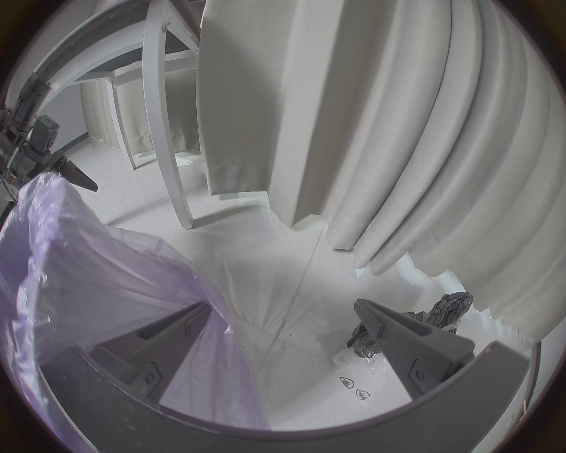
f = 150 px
[INFO] depth of the surface at (213, 182) (m): 0.35
[INFO] farther-by the surface at (295, 188) vs the surface at (249, 318) (m): 0.05
[INFO] which farther the surface at (334, 272) vs the surface at (292, 154): surface at (334, 272)
[INFO] farther from lens, the surface at (206, 123) or the surface at (210, 93): surface at (206, 123)
[INFO] the surface at (206, 123) to the surface at (213, 182) straight line (m): 0.14
